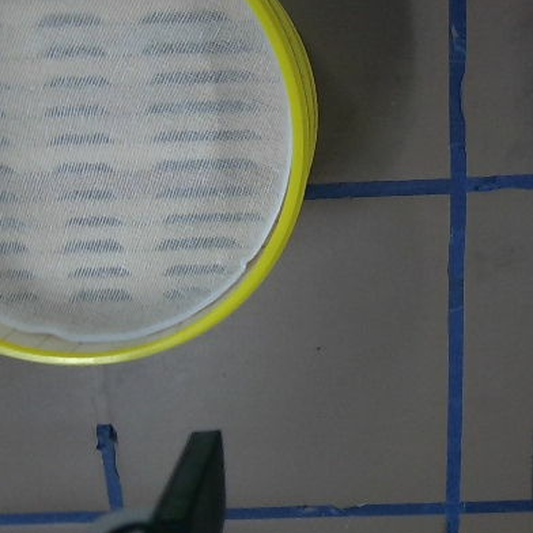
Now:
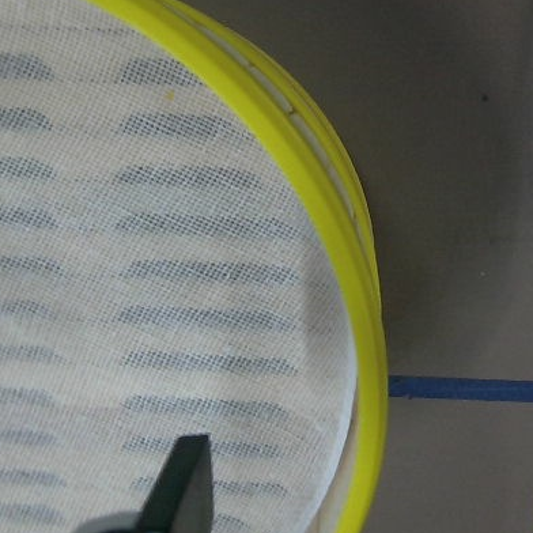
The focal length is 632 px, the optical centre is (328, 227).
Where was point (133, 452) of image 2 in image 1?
[164, 197]
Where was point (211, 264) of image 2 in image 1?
[202, 71]
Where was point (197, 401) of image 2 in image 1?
[201, 162]
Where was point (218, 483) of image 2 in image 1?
[217, 214]
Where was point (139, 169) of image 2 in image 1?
[154, 13]
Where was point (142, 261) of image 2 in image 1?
[160, 72]
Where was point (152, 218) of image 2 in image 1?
[164, 44]
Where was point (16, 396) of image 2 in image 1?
[88, 169]
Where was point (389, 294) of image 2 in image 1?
[329, 123]
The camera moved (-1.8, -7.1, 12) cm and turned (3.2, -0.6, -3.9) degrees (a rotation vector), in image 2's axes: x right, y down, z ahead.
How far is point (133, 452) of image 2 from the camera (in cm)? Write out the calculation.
Same point in image 1: (164, 197)
Lens distortion: small
With the camera's turn undone = (164, 197) rotated by (-3.2, 0.6, 3.9) degrees = (173, 222)
Parallax in y = 222 - 452 = -230 px
Pixels from centre = 222 - 227 = -5 px
Depth = (focal length · move down - pixels from centre · move ahead) / parallax = (632 · (-7.1) - (-5) · 12) / (-230) = (-4487.2 - (-60)) / (-230) = -4427.2 / (-230) = 19.2 cm
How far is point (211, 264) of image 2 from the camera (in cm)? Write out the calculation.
Same point in image 1: (202, 71)
Lens distortion: small
With the camera's turn undone = (202, 71) rotated by (-3.2, 0.6, 3.9) degrees = (220, 100)
Parallax in y = 100 - 264 = -164 px
Pixels from centre = 100 - 227 = -127 px
Depth = (focal length · move down - pixels from centre · move ahead) / parallax = (632 · (-7.1) - (-127) · 12) / (-164) = (-4487.2 - (-1524)) / (-164) = -2963.2 / (-164) = 18.1 cm
